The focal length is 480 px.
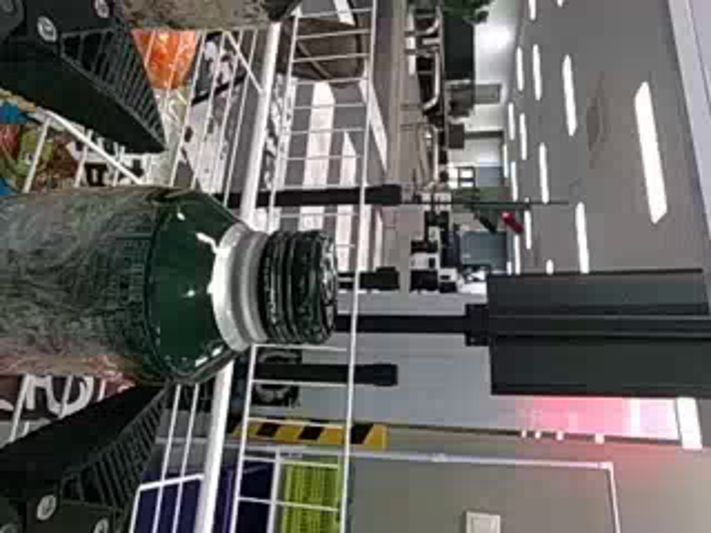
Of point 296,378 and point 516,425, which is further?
point 516,425

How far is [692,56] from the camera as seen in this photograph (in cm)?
36.6

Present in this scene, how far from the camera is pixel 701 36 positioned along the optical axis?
0.37 m

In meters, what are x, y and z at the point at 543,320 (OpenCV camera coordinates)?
(0.466, 0.135, 1.200)

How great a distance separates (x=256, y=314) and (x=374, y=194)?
1.56 meters

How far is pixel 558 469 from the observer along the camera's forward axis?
1741 mm

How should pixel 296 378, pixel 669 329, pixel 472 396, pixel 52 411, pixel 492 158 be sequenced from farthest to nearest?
pixel 492 158 > pixel 472 396 > pixel 296 378 > pixel 669 329 > pixel 52 411

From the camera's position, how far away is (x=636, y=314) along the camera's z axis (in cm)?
120.1

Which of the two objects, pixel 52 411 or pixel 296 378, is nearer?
pixel 52 411

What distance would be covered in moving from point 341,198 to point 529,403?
3.502 ft

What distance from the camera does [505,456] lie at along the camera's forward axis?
71.05 inches

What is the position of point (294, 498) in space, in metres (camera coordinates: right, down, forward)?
(-0.203, 0.768, 1.591)

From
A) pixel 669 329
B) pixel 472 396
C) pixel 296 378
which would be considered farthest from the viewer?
pixel 472 396

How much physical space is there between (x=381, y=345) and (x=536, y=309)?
930 mm

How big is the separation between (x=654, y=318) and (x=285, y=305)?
129.8 cm

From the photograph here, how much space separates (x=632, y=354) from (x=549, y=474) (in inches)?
29.93

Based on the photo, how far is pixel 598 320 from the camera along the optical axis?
119.3cm

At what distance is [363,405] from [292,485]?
0.47 meters

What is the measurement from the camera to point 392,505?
6.001ft

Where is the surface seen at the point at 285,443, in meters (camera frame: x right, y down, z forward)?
(-0.281, 0.706, 1.927)

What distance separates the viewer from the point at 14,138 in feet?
1.26

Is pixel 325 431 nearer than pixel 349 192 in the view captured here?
No

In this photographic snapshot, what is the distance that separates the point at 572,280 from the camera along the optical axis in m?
1.28
